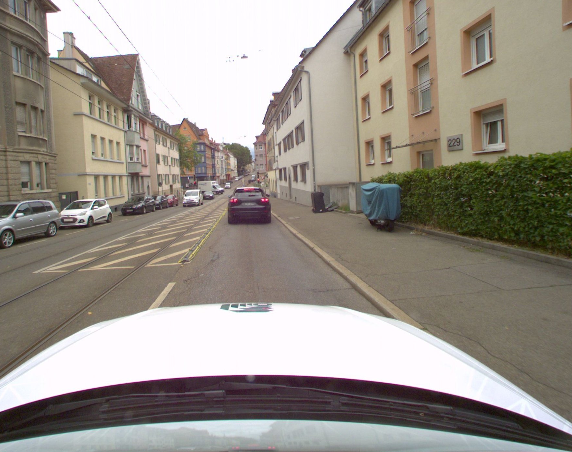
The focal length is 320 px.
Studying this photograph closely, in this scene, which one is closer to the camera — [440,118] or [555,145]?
[555,145]

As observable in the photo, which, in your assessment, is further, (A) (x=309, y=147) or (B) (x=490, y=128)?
(A) (x=309, y=147)

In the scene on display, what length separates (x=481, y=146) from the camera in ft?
35.1

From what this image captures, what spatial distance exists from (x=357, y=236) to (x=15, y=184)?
17.5 metres

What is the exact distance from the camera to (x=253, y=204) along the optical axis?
13401mm

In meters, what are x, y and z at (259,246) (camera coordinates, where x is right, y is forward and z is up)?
(-0.76, 8.60, -0.53)

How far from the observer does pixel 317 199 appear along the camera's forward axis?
16.7 meters

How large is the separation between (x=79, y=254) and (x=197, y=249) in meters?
3.44

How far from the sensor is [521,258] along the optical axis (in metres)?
5.91

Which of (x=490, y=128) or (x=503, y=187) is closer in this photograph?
(x=503, y=187)

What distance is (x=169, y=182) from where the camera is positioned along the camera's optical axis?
4806 centimetres

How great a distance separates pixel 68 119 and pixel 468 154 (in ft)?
81.9

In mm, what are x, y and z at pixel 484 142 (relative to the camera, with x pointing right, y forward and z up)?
(6124, 10656, 2640)

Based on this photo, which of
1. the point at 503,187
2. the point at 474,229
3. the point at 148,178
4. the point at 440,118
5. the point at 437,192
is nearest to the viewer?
the point at 503,187

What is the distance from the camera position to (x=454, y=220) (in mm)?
7917

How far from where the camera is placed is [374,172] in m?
18.4

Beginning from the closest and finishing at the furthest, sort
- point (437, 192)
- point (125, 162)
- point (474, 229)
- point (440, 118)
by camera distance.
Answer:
1. point (474, 229)
2. point (437, 192)
3. point (440, 118)
4. point (125, 162)

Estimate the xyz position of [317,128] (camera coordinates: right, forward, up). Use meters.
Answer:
(1.94, 20.38, 6.30)

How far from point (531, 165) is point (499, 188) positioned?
780mm

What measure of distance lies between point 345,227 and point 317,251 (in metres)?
3.52

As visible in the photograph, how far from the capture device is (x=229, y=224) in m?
14.2

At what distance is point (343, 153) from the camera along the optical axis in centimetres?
2085

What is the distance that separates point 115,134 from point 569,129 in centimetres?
3052
